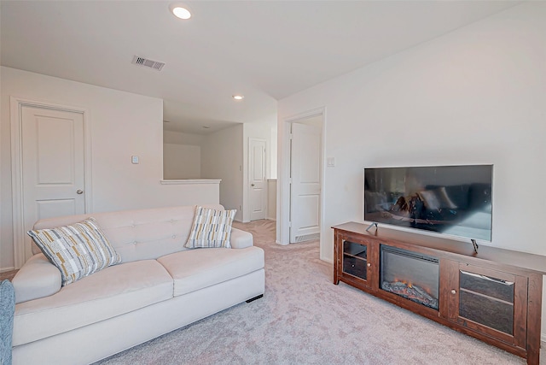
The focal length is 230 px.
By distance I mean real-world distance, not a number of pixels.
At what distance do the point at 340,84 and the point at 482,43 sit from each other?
1.33 meters

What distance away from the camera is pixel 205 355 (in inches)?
58.7

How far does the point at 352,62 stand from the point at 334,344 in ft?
8.62

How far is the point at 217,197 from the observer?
448 centimetres

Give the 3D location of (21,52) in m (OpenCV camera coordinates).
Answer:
(-2.56, -1.32, 2.39)

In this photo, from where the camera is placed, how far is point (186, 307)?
1703 millimetres

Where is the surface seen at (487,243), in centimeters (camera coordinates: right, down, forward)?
(168, 48, 184)

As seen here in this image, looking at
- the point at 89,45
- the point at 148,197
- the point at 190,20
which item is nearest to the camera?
the point at 190,20

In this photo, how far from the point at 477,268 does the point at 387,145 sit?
4.32ft

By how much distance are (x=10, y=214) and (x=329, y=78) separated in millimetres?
4197

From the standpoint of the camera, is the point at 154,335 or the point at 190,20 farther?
the point at 190,20

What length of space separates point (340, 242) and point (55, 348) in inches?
86.8

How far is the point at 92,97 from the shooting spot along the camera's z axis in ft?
10.7

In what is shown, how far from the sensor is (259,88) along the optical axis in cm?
335

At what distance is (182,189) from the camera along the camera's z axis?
13.3 feet

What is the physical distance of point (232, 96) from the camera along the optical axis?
145 inches

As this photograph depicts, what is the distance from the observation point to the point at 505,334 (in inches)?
58.2

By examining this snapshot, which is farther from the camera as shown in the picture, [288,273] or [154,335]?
[288,273]

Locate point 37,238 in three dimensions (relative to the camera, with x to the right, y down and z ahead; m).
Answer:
(-1.53, 0.36, 1.52)

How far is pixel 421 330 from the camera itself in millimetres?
1738

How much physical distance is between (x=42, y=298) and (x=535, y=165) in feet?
10.6

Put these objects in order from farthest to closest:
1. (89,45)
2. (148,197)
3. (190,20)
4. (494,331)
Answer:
(148,197) → (89,45) → (190,20) → (494,331)
